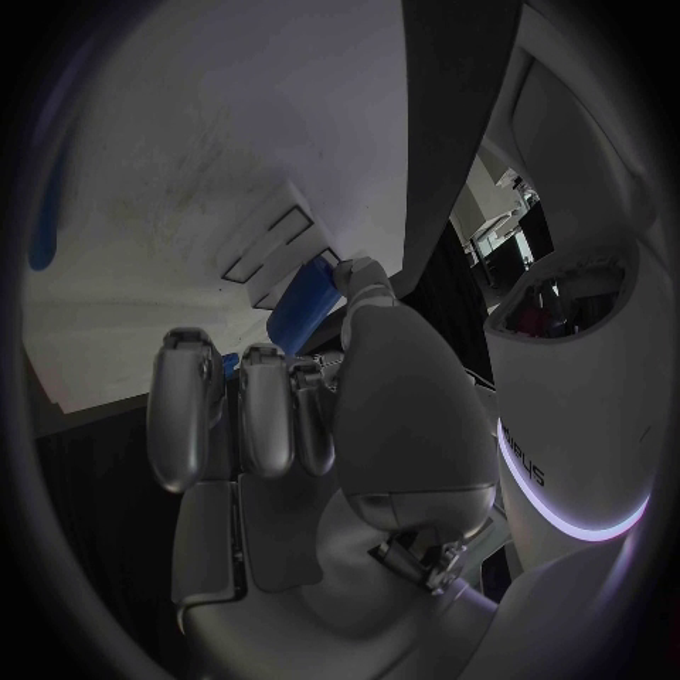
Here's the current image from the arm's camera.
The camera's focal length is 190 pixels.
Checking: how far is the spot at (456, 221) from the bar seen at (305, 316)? About 142.3 centimetres apart.
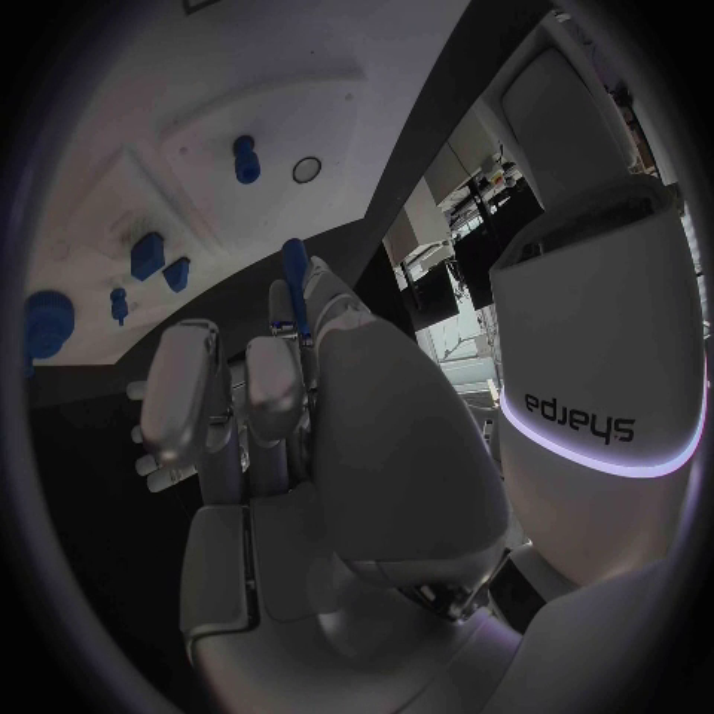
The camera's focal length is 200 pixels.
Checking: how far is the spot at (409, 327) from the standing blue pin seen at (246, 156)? About 129.2 centimetres apart.
